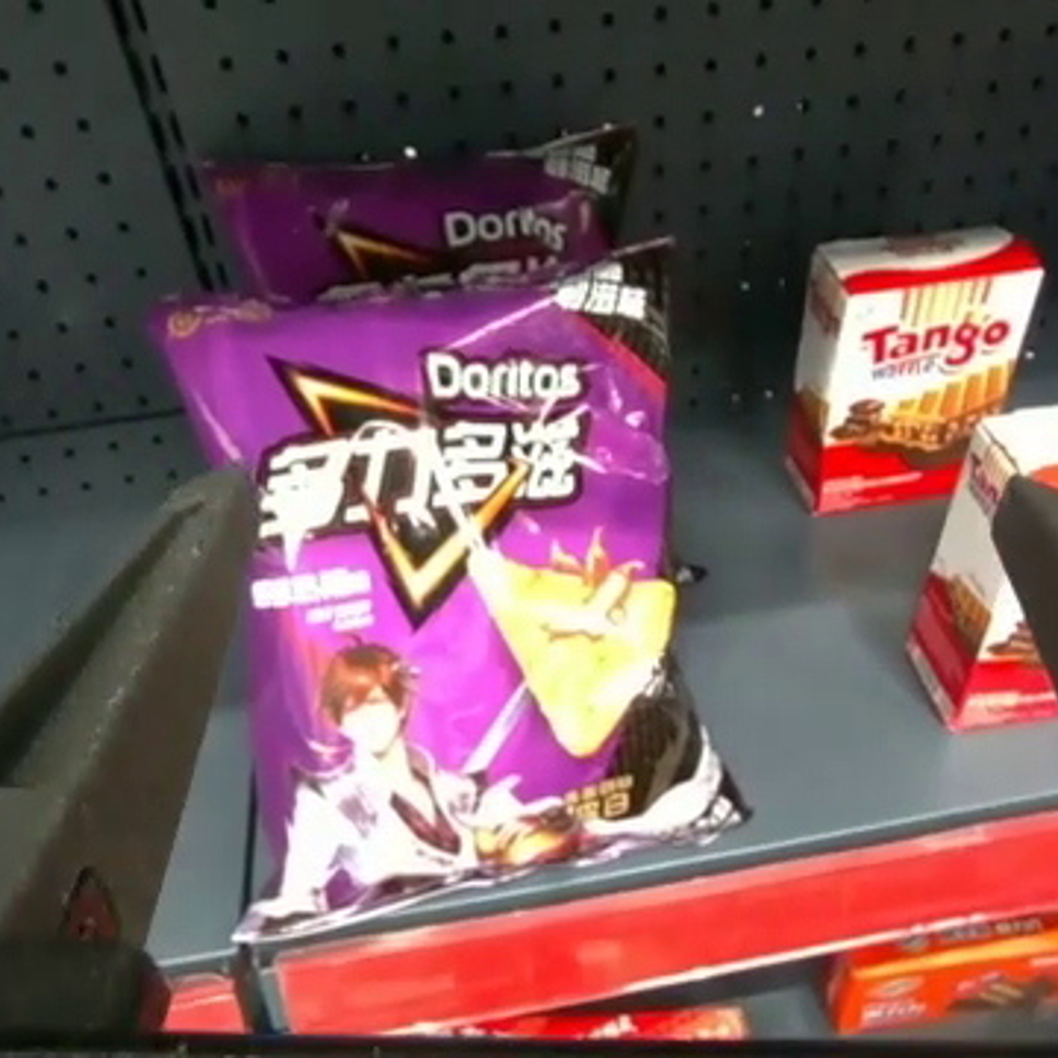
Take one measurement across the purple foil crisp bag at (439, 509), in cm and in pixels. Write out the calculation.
Physical size ≈ 21.8 cm
Endpoints: (410, 292), (490, 881)
Size in pixels = √((490 − 410)² + (881 − 292)²) = 594 px
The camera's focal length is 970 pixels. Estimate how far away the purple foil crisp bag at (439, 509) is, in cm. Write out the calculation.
Distance from the camera = focal length × physical size / size in pixels = 970 × 21.8 / 594 = 35.6 cm
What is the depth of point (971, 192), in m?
0.524
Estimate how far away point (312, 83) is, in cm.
43.7
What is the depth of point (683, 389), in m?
0.583
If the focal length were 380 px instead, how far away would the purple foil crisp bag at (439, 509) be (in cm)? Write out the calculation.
Distance from the camera = focal length × physical size / size in pixels = 380 × 21.8 / 594 = 13.9 cm
